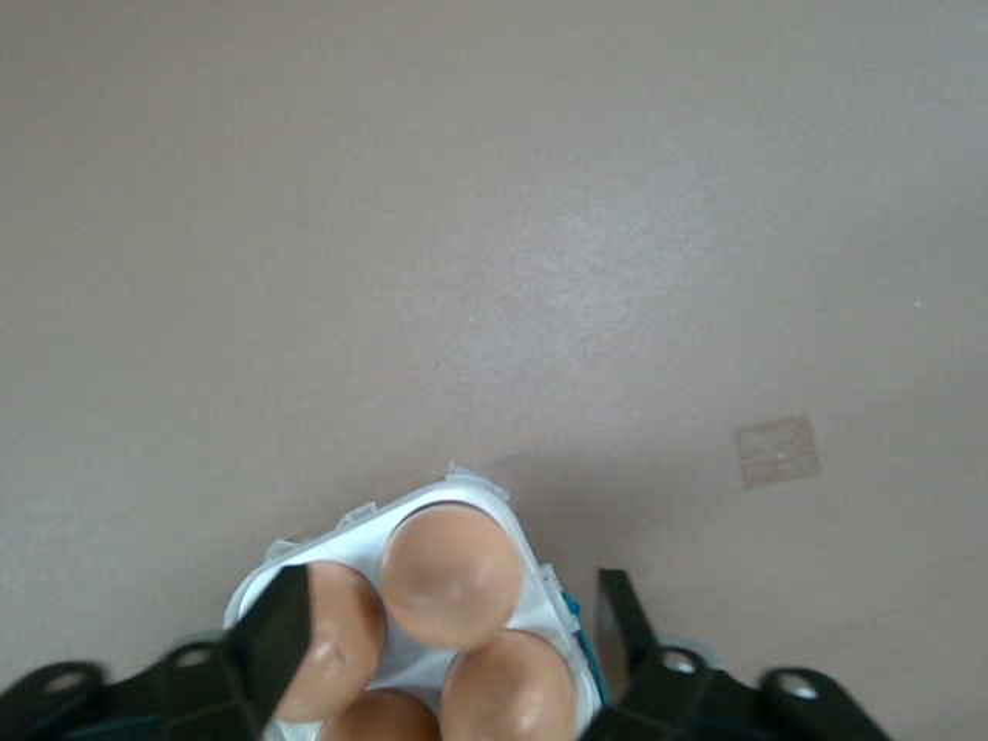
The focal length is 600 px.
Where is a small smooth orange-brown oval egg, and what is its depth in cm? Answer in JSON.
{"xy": [451, 562], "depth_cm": 16.6}
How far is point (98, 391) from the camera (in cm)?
23.5
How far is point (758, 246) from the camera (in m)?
0.23
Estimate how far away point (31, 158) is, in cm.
24.2
